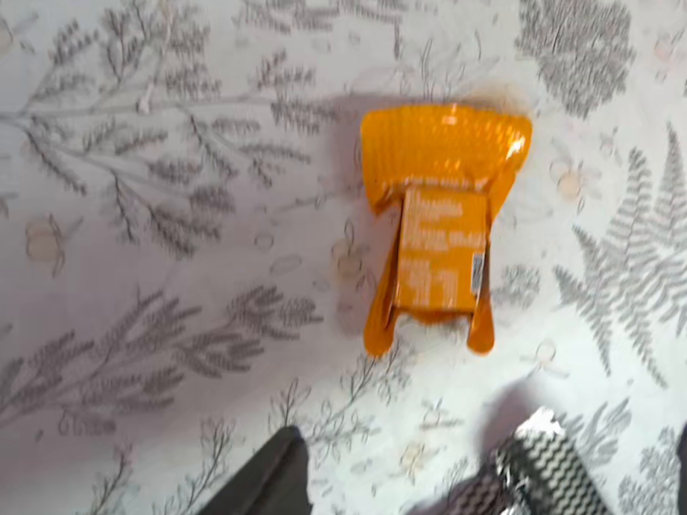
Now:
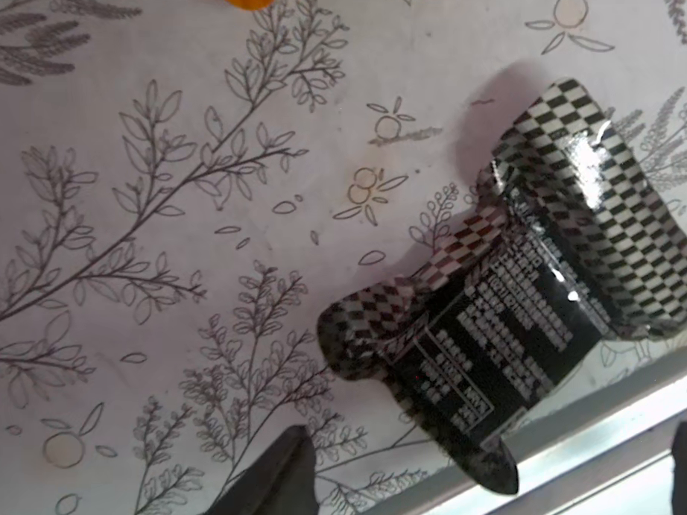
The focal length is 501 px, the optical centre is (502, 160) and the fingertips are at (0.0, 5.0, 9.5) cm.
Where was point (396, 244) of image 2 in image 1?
[425, 497]
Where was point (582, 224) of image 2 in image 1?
[545, 496]
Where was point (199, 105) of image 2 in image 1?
[320, 396]
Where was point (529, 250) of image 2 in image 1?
[513, 512]
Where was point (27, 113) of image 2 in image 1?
[212, 395]
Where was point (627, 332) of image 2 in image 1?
out of view
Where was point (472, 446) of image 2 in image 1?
out of view
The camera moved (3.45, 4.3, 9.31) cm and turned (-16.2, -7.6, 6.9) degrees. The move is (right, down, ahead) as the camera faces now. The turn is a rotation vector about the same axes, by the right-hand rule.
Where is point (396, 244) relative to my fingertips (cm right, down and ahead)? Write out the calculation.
Match in image 1: (425, 497)
Lens distortion: small
Without the rotation = (425, 497) rotated by (16.2, 7.6, -6.9) degrees = (525, 321)
Disparity in x = 525 - 396 = 129 px
Pixels from centre = 525 - 502 = 23 px
Depth = (focal length * move right - pixels from centre * move ahead) / disparity = (501 * 3.45 - 23 * 9.31) / 129 = (1728.45 - 214.13) / 129 = 1514.32 / 129 = 11.7 cm
Right of the camera = (x - centre x) * depth / focal length = (396 - 502) * 11.7 / 501 = -2.5 cm
Down from the camera = (y - centre y) * depth / focal length = (244 - 160) * 11.7 / 501 = 2.0 cm
From the fingertips = (right, down, depth) - fingertips = (-2.5, 2.0, 11.7) - (0.0, 5.0, 9.5) = (-2.5, -3.0, 2.2) cm
If I closed now, would that point be between the fingertips? no
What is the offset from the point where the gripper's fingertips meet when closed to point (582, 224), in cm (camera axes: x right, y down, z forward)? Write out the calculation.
Match in image 1: (545, 496)
Lens distortion: small, but non-square pixels can throw off triangulation
Estimated depth ≈ 11.3 cm
Right of the camera = (x - centre x) * depth / focal length = (582 - 502) * 11.3 / 501 = 1.8 cm
Down from the camera = (y - centre y) * depth / focal length = (224 - 160) * 11.3 / 501 = 1.4 cm
From the fingertips = (right, down, depth) - fingertips = (1.8, 1.4, 11.3) - (0.0, 5.0, 9.5) = (1.8, -3.6, 1.8) cm
If I closed now, would that point be between the fingertips? no
